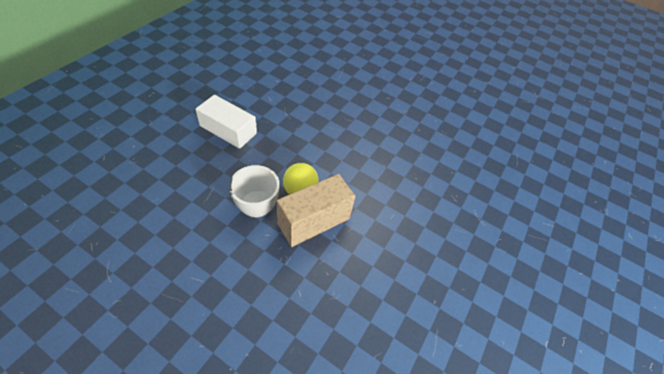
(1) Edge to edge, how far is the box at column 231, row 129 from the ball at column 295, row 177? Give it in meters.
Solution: 0.08
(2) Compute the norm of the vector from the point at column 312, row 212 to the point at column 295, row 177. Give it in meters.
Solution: 0.05
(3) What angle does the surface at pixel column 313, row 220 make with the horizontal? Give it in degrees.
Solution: 89
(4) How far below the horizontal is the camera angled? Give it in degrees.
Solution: 54
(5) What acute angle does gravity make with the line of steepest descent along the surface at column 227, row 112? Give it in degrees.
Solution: 90
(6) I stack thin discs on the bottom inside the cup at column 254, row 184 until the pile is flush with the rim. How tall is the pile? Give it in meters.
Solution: 0.03
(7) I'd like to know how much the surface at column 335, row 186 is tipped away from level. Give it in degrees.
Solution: 0
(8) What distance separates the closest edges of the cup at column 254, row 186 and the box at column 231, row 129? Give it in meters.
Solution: 0.06
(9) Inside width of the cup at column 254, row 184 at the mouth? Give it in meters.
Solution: 0.05
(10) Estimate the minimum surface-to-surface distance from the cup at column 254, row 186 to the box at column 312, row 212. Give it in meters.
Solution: 0.01
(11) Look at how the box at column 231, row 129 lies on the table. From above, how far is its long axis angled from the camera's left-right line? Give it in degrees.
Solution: 32
